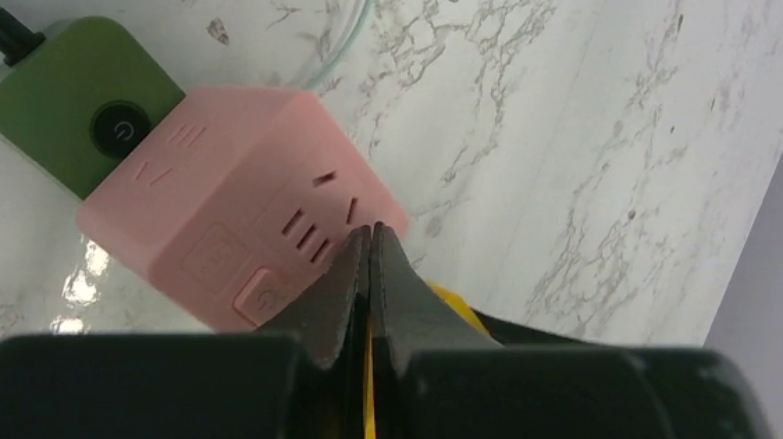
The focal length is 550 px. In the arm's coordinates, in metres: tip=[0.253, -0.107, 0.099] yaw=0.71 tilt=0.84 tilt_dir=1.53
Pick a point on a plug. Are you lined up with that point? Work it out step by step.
Plug: pixel (232, 206)
Where the gripper would land if it went straight down: (354, 232)
Gap right in the picture ≈ -0.036 m
Gap up in the picture ≈ 0.016 m
Picture right, in the arm's axes = (cos(yaw), sin(yaw)) = (cos(0.71), sin(0.71)) = (0.758, 0.652)
Picture up, in the arm's axes = (-sin(yaw), cos(yaw)) = (-0.652, 0.758)
Move = gap right × picture right + gap up × picture up = -0.036 × (0.758, 0.652) + 0.016 × (-0.652, 0.758) = (-0.038, -0.011) m
Goal = tip + move = (0.253, -0.107) + (-0.038, -0.011) = (0.215, -0.118) m
Length of the move = √((-0.038)² + (-0.011)²) = 0.040 m
Lined up (within 0.02 m)? 0.040 ≥ 0.02, so no
